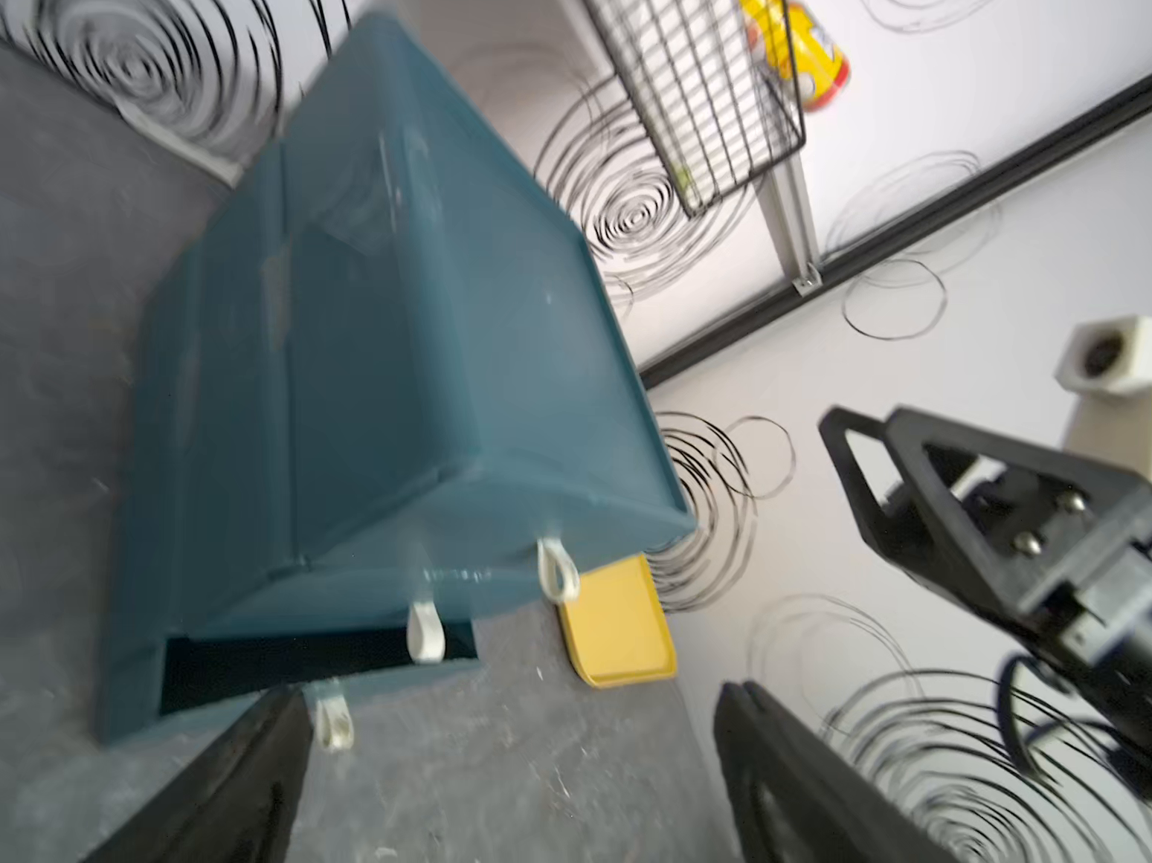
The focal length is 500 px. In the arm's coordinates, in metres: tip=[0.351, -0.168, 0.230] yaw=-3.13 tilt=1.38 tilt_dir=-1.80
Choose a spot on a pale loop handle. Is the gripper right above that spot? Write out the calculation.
Pale loop handle: pixel (558, 573)
Spot straight below the gripper: (57, 839)
Error right in the picture ≈ 0.075 m
Error up in the picture ≈ 0.071 m
Picture right, in the arm's axes = (cos(yaw), sin(yaw)) = (cos(-3.13), sin(-3.13)) = (-1.000, -0.012)
Picture up, in the arm's axes = (-sin(yaw), cos(yaw)) = (0.012, -1.000)
Move = error right · picture right + error up · picture up = 0.075 · (-1.000, -0.012) + 0.071 · (0.012, -1.000) = (-0.074, -0.072) m
Target = tip + move = (0.351, -0.168) + (-0.074, -0.072) = (0.277, -0.240) m
Length of the move = √((-0.074)² + (-0.072)²) = 0.103 m
Lined up (within 0.02 m)? 0.103 ≥ 0.02, so no
